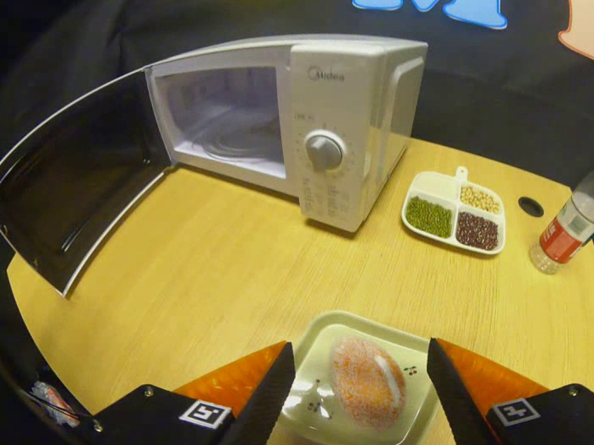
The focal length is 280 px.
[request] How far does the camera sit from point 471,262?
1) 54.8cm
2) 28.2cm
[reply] 2)
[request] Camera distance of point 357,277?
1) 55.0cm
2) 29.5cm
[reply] 2)
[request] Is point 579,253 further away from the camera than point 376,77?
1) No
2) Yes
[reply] 2)
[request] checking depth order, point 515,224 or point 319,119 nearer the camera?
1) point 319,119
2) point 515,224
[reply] 1)
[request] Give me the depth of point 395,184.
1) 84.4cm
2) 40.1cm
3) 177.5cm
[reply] 2)
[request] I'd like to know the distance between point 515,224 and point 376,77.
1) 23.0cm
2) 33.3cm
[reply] 2)
